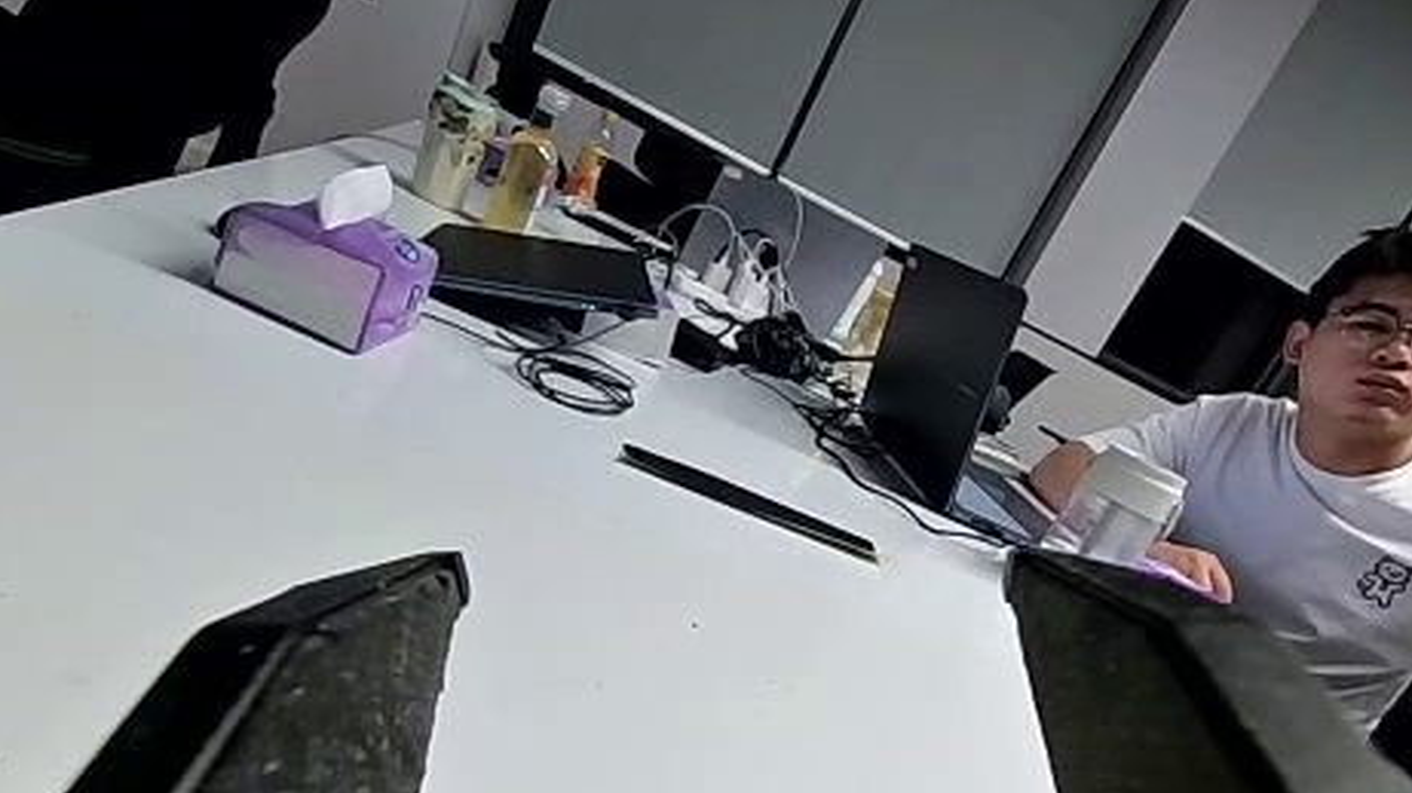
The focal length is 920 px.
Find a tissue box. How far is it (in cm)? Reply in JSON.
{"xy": [350, 286], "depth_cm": 54.9}
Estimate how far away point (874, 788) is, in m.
0.401
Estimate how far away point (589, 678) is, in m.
0.374
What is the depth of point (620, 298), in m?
0.795
